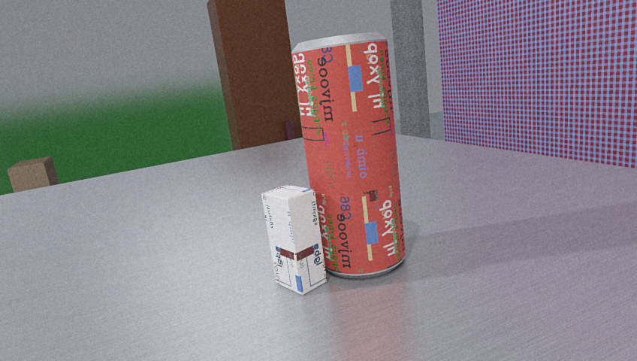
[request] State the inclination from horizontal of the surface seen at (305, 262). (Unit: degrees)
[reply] 90
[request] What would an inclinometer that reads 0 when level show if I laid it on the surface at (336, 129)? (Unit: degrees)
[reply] 90
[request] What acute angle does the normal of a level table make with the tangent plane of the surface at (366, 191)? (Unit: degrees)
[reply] 0
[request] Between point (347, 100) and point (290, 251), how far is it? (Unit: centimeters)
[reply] 9
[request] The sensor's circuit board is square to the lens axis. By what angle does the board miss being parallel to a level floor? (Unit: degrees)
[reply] 76
